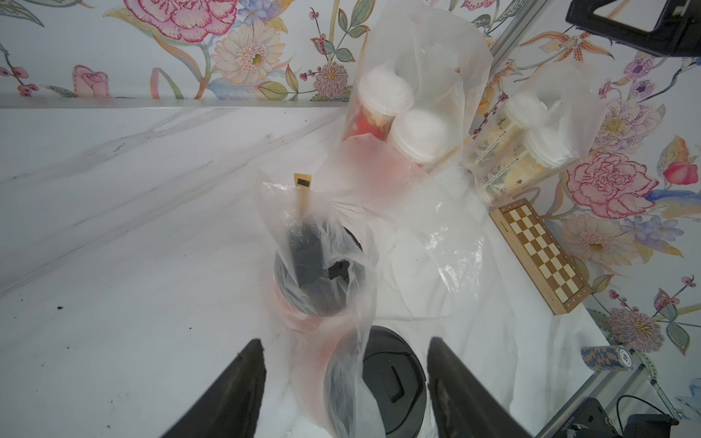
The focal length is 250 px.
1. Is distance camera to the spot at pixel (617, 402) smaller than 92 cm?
yes
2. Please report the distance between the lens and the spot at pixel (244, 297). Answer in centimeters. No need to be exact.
35 cm
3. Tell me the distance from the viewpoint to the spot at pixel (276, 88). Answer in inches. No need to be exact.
22 in
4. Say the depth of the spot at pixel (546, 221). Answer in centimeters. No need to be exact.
68 cm
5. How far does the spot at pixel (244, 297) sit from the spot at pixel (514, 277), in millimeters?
552 mm
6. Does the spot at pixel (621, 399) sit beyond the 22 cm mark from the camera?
yes
